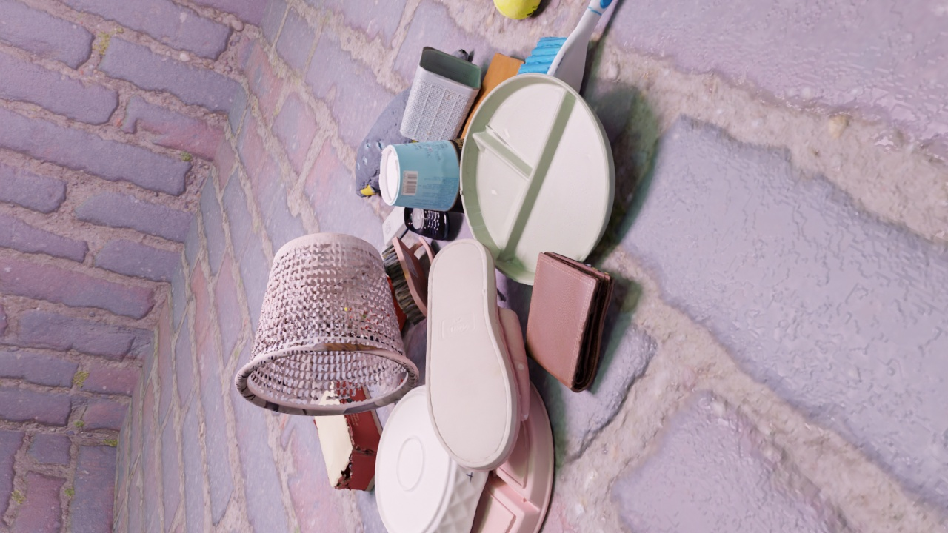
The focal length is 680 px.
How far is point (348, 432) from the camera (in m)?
0.991
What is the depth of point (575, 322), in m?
0.676
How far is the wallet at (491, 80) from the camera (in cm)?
91.5
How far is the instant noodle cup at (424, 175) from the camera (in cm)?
90.8
